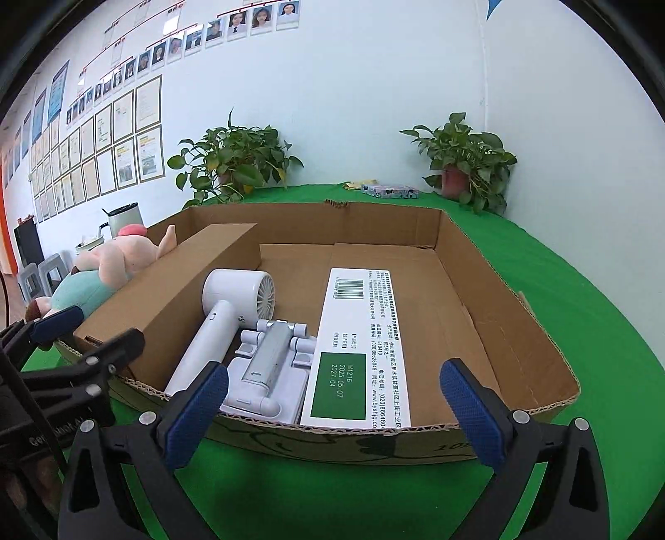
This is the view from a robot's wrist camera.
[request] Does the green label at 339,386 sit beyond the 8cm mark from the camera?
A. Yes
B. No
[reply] A.
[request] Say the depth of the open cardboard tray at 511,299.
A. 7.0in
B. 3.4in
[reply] A.
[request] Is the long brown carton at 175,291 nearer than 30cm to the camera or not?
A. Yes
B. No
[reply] A.
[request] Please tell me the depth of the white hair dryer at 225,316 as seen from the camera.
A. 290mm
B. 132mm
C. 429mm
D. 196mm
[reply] D.
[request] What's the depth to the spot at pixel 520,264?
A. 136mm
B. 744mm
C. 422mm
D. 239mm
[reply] C.
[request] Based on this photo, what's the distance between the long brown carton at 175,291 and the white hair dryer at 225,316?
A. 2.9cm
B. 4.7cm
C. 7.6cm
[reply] B.
